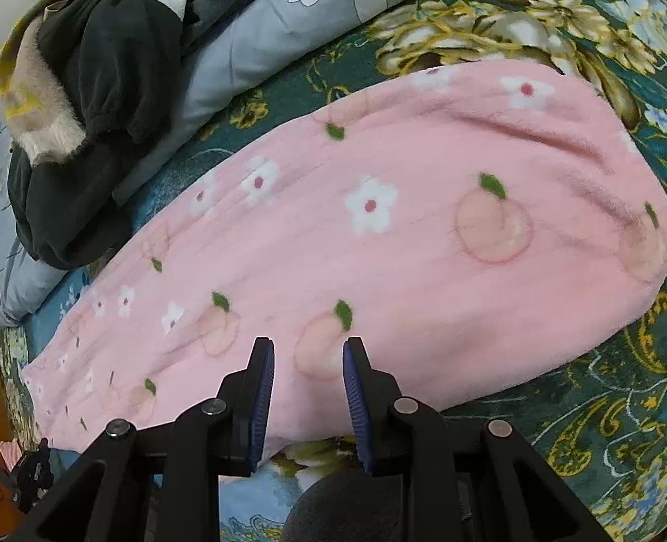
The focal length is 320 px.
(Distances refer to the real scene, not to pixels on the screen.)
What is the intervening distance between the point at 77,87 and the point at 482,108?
1.170 feet

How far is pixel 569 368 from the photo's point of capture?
0.492 ft

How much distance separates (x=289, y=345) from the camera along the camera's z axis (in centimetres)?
18.6

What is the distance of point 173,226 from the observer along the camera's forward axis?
254 millimetres

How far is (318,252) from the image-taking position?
19.0cm

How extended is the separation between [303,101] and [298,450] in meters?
0.284

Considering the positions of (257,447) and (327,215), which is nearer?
(257,447)

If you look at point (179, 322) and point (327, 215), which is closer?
point (327, 215)

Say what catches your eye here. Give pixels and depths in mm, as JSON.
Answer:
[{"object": "pink fleece garment", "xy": [410, 230], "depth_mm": 167}]

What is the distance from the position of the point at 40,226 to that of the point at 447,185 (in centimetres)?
39.4

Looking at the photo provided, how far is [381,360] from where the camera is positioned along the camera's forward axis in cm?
15.8

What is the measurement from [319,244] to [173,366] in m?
0.163

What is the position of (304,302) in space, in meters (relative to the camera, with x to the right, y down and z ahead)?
(-0.017, 0.019, 0.187)

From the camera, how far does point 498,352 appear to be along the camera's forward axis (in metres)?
0.137

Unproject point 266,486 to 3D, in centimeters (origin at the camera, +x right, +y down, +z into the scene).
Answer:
(-5.1, 17.7, 21.3)

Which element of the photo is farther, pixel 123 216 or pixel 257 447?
pixel 123 216

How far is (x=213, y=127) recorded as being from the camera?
0.925ft

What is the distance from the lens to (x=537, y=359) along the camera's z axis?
0.429 feet
